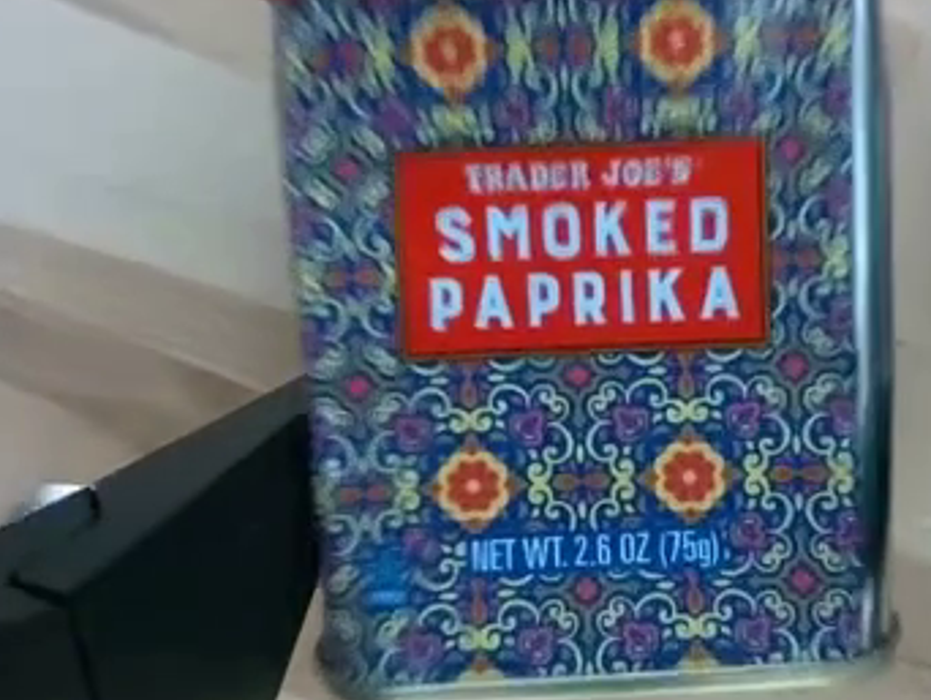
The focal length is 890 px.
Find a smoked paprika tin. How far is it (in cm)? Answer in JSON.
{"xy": [581, 72], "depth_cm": 8.1}
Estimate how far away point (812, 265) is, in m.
0.08
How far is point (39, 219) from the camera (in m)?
0.13
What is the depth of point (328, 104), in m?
0.08
